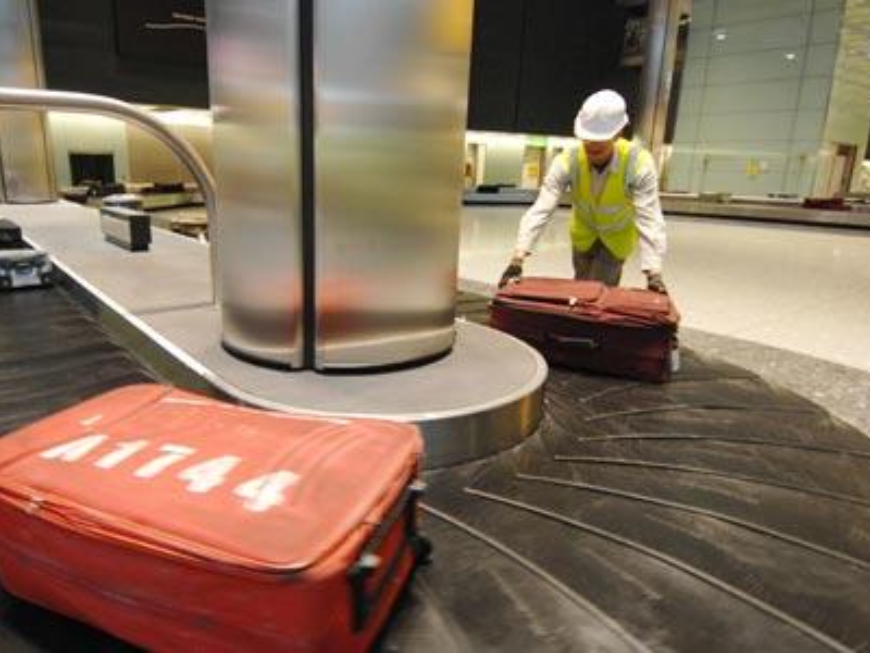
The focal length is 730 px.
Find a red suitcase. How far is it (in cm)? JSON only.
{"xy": [592, 325], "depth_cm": 274.0}
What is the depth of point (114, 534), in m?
1.265
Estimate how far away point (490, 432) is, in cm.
205.7
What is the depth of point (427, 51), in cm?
214.2
